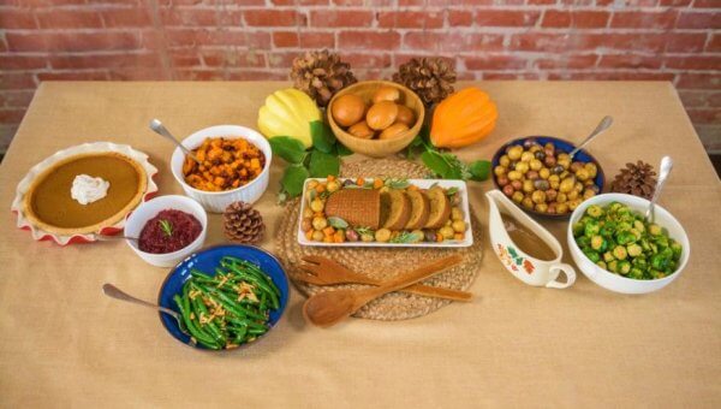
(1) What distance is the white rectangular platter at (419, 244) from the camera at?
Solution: 140.1 centimetres
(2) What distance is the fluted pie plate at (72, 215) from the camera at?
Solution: 146.5 centimetres
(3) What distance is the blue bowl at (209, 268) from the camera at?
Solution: 138.5 centimetres
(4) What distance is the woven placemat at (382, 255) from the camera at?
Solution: 142.6 centimetres
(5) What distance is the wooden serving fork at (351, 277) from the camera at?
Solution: 138.4 centimetres
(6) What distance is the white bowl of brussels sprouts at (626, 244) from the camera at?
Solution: 133.9 centimetres
